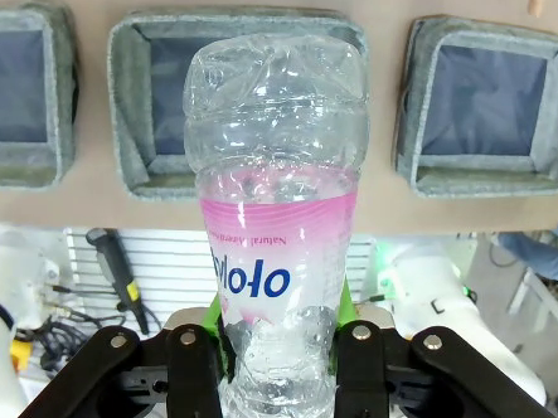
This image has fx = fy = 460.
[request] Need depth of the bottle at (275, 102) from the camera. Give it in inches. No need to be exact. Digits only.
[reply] 4
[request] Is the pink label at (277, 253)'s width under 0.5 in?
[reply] No.
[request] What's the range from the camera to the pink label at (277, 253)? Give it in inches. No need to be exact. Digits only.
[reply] 4
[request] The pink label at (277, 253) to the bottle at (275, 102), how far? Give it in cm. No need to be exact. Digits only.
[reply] 3
